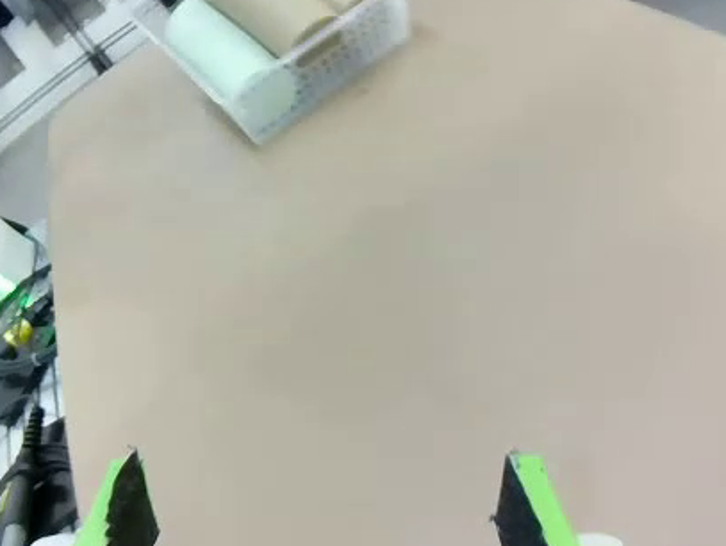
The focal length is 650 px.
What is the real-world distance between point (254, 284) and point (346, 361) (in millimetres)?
118

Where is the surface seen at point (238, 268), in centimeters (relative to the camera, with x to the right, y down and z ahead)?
(-9.6, -0.3, 49.3)

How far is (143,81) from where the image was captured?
0.883 meters

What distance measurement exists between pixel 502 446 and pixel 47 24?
404.8 centimetres

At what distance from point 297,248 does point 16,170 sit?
11.732 feet

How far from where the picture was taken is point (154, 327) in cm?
48.9

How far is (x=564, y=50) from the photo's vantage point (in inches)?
19.73

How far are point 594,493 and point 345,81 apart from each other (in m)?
0.456

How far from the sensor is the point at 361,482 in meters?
0.331

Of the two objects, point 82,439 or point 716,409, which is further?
point 82,439

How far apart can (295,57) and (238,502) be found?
376 millimetres

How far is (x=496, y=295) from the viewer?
0.374m

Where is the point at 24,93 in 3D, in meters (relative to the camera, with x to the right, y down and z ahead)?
(-2.134, -1.153, 3.618)

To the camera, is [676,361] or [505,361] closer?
[676,361]

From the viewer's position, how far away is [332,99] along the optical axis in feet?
1.976

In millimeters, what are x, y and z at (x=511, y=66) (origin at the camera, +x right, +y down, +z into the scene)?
(126, -173, 519)

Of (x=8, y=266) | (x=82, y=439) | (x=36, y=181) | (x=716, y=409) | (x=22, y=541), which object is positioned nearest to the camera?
(x=716, y=409)

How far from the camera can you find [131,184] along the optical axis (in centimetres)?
67.4

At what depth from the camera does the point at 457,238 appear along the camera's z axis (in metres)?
0.417

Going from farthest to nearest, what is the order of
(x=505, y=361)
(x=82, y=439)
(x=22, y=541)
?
(x=22, y=541), (x=82, y=439), (x=505, y=361)

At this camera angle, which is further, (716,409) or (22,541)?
(22,541)

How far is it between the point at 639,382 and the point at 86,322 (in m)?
0.449

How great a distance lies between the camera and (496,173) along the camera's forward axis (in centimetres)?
44.1
